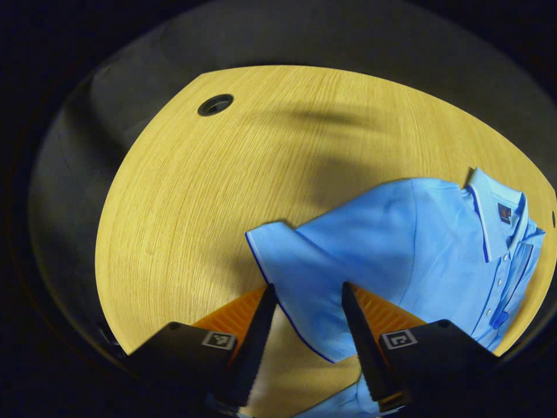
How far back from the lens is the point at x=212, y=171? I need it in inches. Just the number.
7.4
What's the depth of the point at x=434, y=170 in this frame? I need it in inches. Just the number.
5.8
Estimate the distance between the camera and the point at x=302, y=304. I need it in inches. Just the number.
5.2
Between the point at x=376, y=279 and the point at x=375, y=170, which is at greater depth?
point at x=375, y=170
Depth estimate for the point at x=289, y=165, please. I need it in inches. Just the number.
6.8
